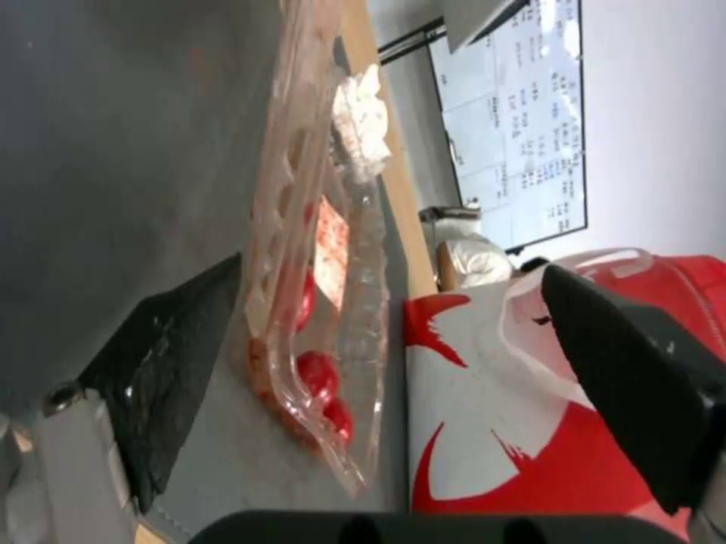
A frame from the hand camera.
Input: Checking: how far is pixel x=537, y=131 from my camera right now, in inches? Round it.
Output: 102 inches
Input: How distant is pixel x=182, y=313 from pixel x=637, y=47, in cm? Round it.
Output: 290 centimeters
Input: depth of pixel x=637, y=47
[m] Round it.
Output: 2.19 meters
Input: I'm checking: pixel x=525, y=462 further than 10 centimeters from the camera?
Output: yes
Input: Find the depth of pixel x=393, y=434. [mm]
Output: 332 millimeters
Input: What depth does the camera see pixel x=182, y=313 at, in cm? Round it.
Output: 9 centimeters
